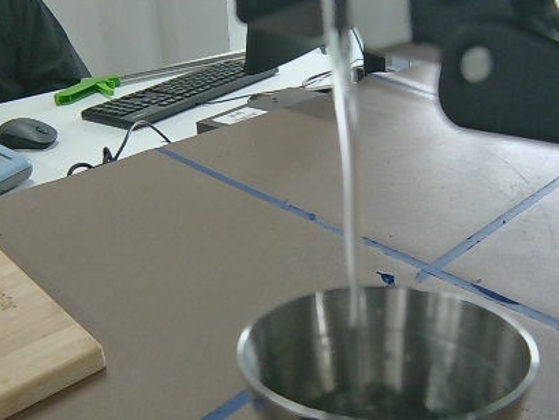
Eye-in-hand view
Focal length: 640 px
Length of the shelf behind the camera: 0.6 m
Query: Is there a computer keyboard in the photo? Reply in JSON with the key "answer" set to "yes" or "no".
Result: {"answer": "yes"}
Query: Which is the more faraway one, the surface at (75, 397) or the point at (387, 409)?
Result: The farther one is the surface at (75, 397).
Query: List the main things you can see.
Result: Metal cup, wooden board, keyboard, mouse, green clip-like object, cables, blue tape
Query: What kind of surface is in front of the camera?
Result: It is a brown tabletop marked with strips of blue tape.
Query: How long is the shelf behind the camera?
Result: 0.6 m
